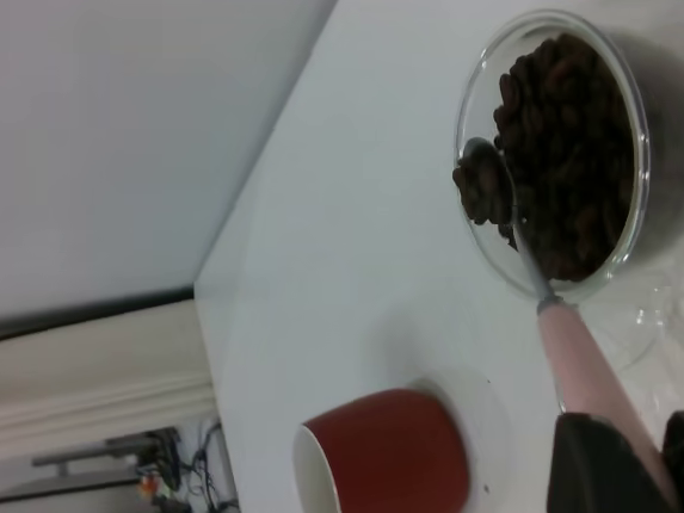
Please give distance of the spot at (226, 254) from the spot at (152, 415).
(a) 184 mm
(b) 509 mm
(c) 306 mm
c

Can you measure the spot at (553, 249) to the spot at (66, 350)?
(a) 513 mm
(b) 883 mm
b

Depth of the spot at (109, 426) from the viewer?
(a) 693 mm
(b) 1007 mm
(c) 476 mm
b

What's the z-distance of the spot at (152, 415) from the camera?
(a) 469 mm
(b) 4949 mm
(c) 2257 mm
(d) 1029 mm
d

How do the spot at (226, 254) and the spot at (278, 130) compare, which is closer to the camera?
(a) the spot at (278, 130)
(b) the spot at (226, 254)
a

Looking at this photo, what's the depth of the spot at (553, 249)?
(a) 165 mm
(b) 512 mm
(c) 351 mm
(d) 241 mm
d

